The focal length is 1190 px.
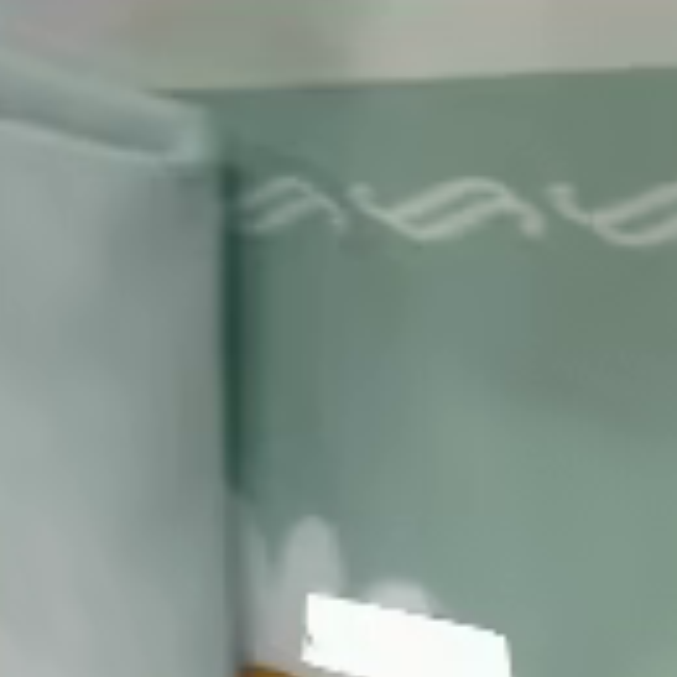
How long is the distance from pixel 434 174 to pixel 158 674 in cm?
13.9

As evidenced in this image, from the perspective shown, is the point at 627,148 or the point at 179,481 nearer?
the point at 627,148

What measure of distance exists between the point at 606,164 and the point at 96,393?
0.117 m

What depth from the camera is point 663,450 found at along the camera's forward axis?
0.189 metres

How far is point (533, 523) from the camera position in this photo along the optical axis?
20.8cm

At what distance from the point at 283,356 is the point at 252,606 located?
63 mm

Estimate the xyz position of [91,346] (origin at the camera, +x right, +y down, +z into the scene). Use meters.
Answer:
(-0.050, 0.002, 0.243)

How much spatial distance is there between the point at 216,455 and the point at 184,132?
66 mm

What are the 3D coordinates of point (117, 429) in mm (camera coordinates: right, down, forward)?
(-46, 19, 248)

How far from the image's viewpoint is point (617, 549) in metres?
0.199

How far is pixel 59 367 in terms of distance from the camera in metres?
0.247

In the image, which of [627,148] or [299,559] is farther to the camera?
[299,559]

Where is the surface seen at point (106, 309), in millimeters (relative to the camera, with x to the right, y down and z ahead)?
(-46, -6, 239)

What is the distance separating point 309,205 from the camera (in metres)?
0.213

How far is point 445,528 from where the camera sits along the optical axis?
0.220 m

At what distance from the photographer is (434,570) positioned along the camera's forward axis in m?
0.224

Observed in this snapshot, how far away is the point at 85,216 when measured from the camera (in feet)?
0.773

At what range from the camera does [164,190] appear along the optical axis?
229 mm

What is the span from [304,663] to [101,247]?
0.322 feet

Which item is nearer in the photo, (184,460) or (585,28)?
(585,28)

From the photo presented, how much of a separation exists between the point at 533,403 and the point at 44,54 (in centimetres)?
11.4
